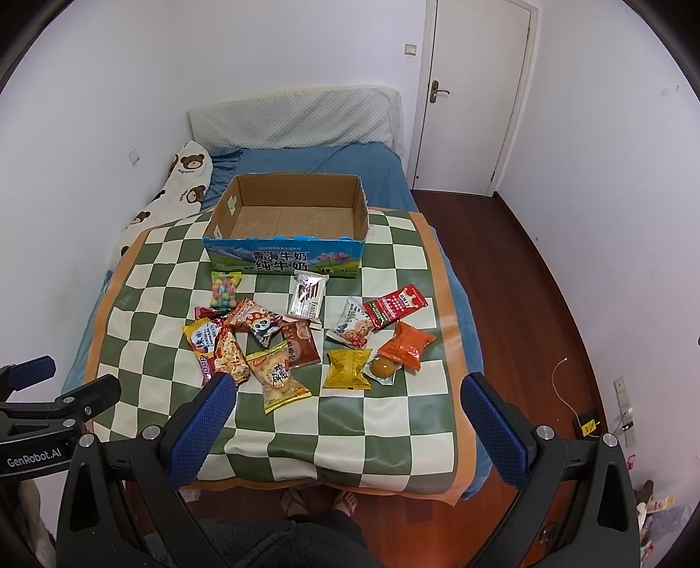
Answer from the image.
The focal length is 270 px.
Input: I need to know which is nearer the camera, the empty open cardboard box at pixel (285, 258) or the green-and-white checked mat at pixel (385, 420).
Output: The green-and-white checked mat
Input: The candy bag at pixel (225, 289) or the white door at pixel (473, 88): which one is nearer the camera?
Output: The candy bag
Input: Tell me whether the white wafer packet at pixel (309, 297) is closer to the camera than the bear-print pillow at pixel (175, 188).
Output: Yes
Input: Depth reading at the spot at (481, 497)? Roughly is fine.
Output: 930 mm
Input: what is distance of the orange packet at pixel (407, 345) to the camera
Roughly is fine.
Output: 537 mm
